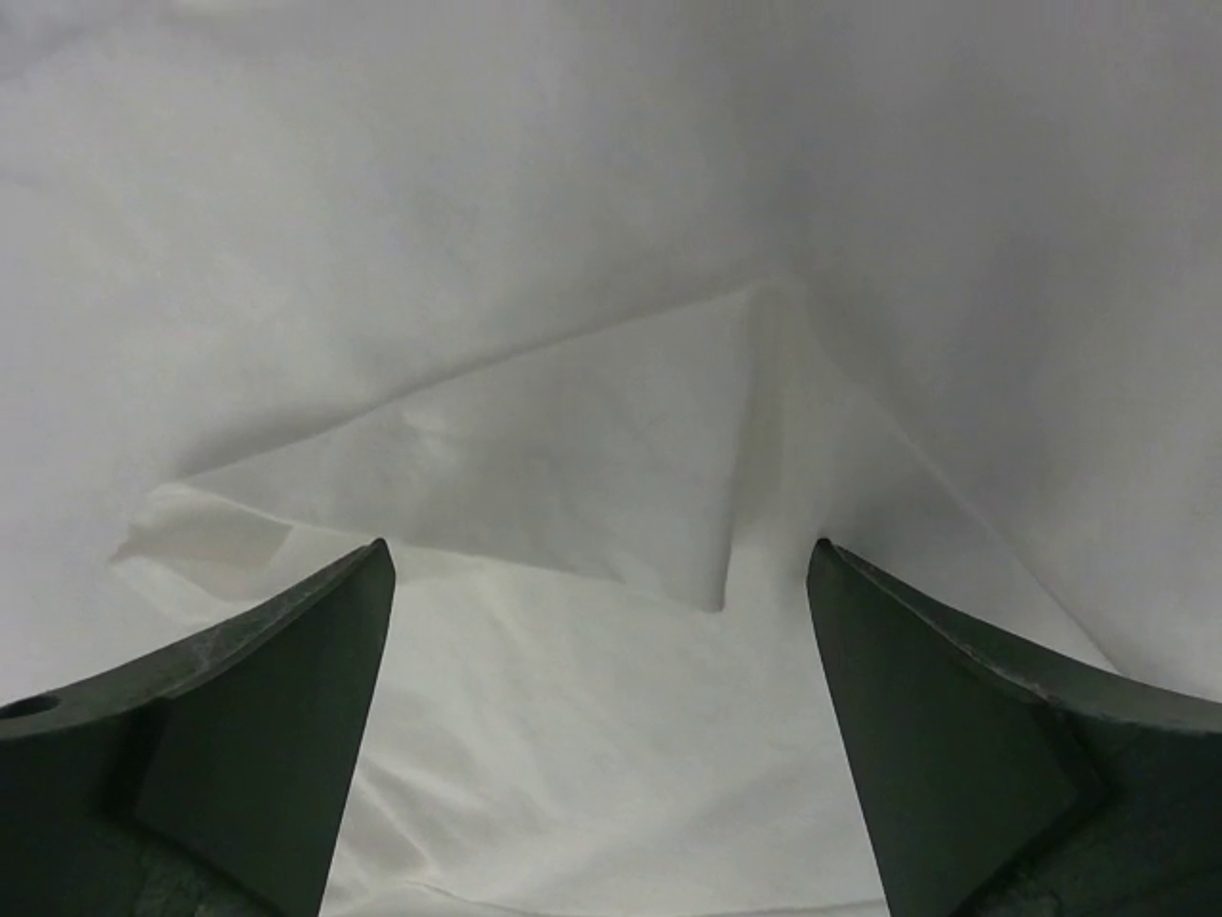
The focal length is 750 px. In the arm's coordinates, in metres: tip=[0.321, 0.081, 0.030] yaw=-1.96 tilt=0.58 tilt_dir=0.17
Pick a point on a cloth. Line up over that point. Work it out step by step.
Cloth: at (600, 304)
Going straight down, the gripper lands at: (627, 523)
Offset right in the image: about -0.005 m
Offset up in the image: about 0.047 m
Image right, in the arm's axes = (cos(yaw), sin(yaw)) = (cos(-1.96), sin(-1.96)) = (-0.379, -0.925)
Image up, in the arm's axes = (-sin(yaw), cos(yaw)) = (0.925, -0.379)
Move = offset right * image right + offset up * image up = -0.005 * (-0.379, -0.925) + 0.047 * (0.925, -0.379) = (0.045, -0.013) m
New position = tip + move = (0.321, 0.081) + (0.045, -0.013) = (0.366, 0.068) m
Distance to move = sqrt(0.045^2 + (-0.013)^2) = 0.047 m
Lined up to begin with (within 0.02 m)? 0.047 >= 0.02, so no
